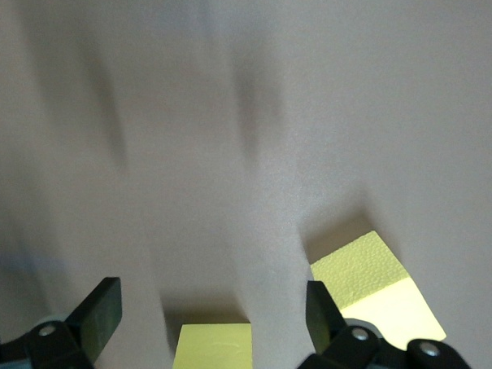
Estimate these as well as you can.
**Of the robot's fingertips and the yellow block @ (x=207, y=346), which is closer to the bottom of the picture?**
The yellow block @ (x=207, y=346) is closer to the bottom edge than the robot's fingertips.

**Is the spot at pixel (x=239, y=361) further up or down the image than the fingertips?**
In the image, the spot at pixel (x=239, y=361) appears further down.

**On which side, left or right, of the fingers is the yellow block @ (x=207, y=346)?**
To line up with the yellow block @ (x=207, y=346), the gripper must shift left.

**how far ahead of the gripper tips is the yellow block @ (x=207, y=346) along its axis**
The remaining forward travel before the fingers are even with the yellow block @ (x=207, y=346) is 9.3 centimeters.

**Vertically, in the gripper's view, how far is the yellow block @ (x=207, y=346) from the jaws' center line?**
To line the gripper up with the yellow block @ (x=207, y=346) in its own frame, it must move 8.9 centimeters down.

